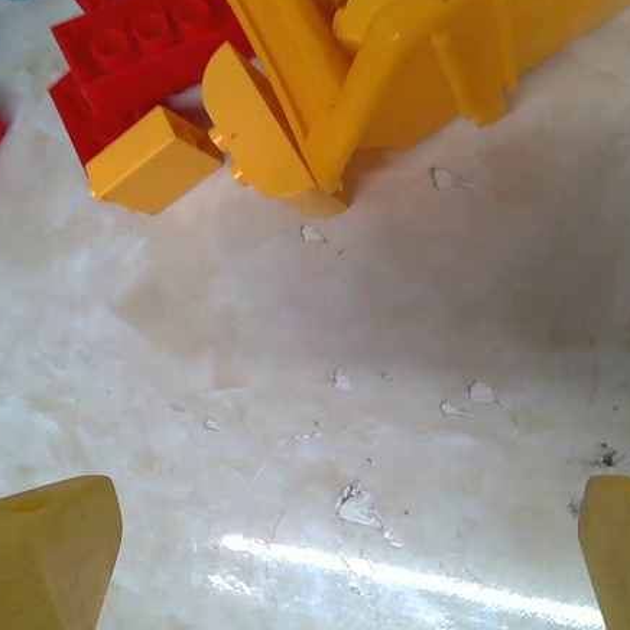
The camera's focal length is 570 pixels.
Tell me the sideways offset of the orange bin at (490, 9) relative to the end effector.
right: 3.1 cm
gripper pushed 23 cm where it points... still short of the yellow brick at (155, 156)?
no
What's the horizontal offset of the yellow brick at (155, 156) from the tool tip in this view?
left: 6.8 cm
Along the approach vector, what's the offset from the TCP to the orange bin at (490, 9)?
7.1 cm
